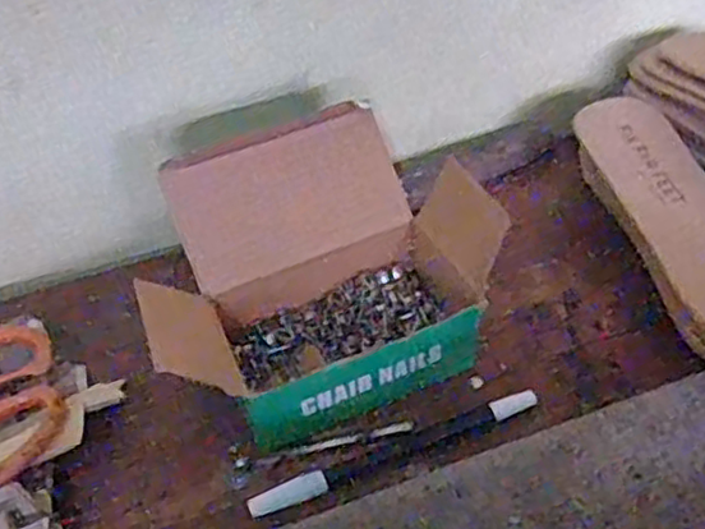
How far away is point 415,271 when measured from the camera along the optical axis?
1.439 ft

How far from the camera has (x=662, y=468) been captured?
1.179ft

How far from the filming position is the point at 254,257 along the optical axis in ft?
1.365

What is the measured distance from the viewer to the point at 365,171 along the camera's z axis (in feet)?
1.397

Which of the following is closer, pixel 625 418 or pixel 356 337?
pixel 625 418

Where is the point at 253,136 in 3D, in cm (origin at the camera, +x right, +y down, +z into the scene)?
(-5.0, -6.4, 40.5)

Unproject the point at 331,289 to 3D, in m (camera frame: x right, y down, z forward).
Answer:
(-0.011, 0.013, 0.436)

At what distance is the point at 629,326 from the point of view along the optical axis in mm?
418

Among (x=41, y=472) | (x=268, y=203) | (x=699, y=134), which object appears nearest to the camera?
(x=41, y=472)

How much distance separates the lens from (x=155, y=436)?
38.4 cm

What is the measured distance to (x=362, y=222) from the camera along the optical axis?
431 mm

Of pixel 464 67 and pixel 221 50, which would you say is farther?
pixel 464 67

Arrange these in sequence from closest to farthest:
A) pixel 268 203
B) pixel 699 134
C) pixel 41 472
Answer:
pixel 41 472 → pixel 268 203 → pixel 699 134

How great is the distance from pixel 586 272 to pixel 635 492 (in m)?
0.136

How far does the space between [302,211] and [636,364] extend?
0.181 metres

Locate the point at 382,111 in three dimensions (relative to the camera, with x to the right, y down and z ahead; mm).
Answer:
(18, -94, 501)

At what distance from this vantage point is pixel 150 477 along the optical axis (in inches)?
14.79

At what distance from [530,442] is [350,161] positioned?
165 mm

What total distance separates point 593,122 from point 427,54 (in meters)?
0.105

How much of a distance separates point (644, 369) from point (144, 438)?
0.241 meters

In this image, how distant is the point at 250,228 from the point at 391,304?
3.29 inches

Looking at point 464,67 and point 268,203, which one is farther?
point 464,67

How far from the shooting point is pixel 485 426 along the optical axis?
0.387 meters
